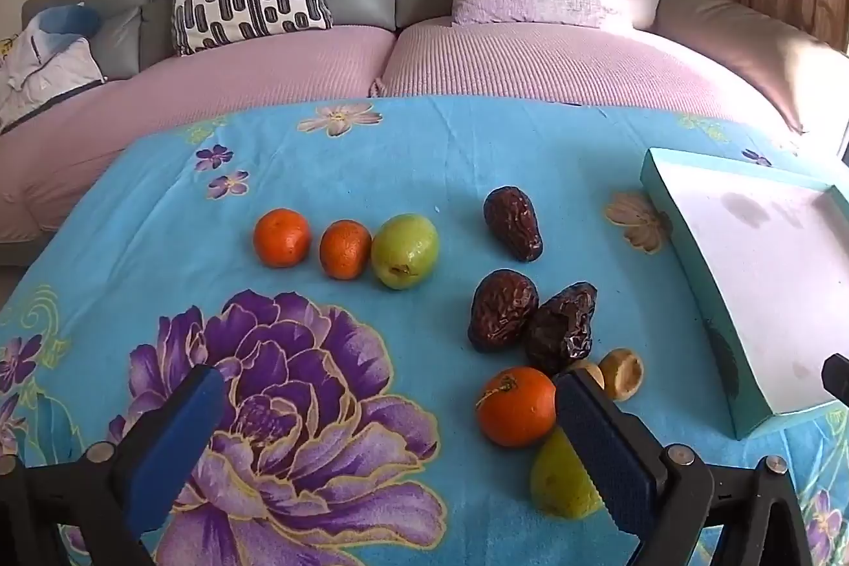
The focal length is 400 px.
The flowered cloth at (349, 497) is fixed in place. Closer to the camera or farther from it: which way does the green fruit at (403, 255) have to go to reach it?
A) farther
B) closer
-> B) closer
Can you confirm whether the green fruit at (403, 255) is narrower than 1.9cm?
A) No
B) Yes
-> A) No
in this photo, which way does the flowered cloth at (349, 497) have to slide to end up at the dark wrinkled date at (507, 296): right or left?
A) right
B) left
-> A) right
What 3D move in camera directions (left/right, up/down, forward/back) takes the green fruit at (403, 255) to the position of the dark wrinkled date at (507, 296)?
A) 5cm right, then 2cm down, then 3cm back
B) 5cm right, then 2cm up, then 3cm back
C) 5cm left, then 2cm down, then 3cm back
D) 5cm left, then 2cm up, then 3cm back
-> A) 5cm right, then 2cm down, then 3cm back
Relative to the photo, should the green fruit at (403, 255) be pushed down or up so it arrives at the flowered cloth at (349, 497)?
A) down
B) up
-> A) down
